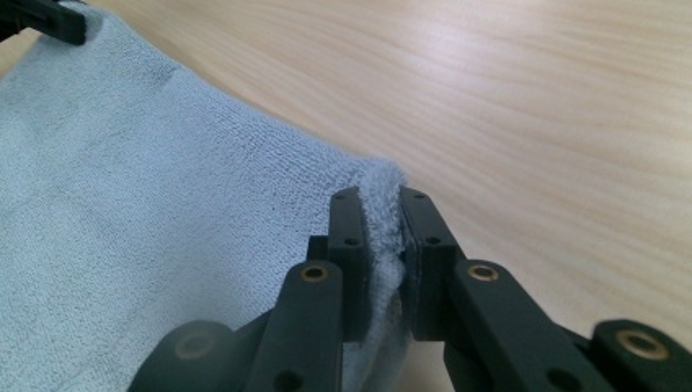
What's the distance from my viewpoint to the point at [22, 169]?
Close to 9.4 inches.
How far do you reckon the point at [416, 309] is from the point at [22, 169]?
The distance is about 11.3 inches.
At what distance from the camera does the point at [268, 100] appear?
9.2 inches.
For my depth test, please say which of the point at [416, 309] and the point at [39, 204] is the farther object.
The farther one is the point at [39, 204].
